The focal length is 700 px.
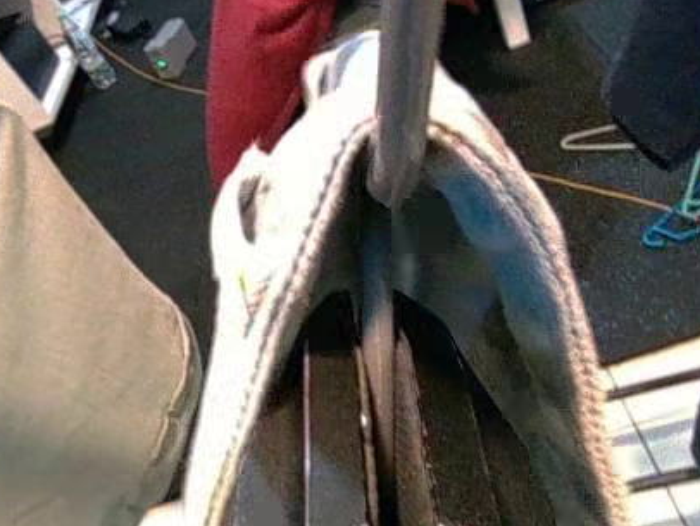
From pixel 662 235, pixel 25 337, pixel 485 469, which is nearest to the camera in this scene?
pixel 485 469

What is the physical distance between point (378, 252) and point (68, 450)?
356 mm

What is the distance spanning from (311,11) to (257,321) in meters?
1.264

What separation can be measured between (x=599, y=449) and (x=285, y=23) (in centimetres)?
126.7

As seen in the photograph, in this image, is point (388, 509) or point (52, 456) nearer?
point (388, 509)

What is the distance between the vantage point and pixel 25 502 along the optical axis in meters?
0.386

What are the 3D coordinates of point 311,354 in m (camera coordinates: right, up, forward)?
(-0.005, -0.011, 0.083)

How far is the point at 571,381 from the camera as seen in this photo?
0.091 meters

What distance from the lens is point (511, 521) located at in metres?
0.071

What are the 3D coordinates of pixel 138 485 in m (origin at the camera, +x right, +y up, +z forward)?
(-0.130, -0.136, 0.434)

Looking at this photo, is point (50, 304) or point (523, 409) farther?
point (50, 304)

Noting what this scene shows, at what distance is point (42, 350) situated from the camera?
0.367m

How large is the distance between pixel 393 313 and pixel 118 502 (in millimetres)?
399

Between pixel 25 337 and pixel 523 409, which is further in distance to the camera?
pixel 25 337

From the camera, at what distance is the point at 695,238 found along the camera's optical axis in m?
1.111

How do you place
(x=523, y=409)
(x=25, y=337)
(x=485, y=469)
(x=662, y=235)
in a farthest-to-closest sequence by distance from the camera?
(x=662, y=235)
(x=25, y=337)
(x=523, y=409)
(x=485, y=469)

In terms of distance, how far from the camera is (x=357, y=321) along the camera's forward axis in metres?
0.089

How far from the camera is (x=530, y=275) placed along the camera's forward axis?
89 millimetres

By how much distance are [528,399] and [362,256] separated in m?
0.031

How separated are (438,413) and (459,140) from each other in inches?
1.17

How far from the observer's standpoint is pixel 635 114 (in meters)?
0.436

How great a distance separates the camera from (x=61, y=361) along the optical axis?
376 millimetres

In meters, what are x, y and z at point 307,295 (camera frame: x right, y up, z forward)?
(-0.005, -0.004, 0.084)
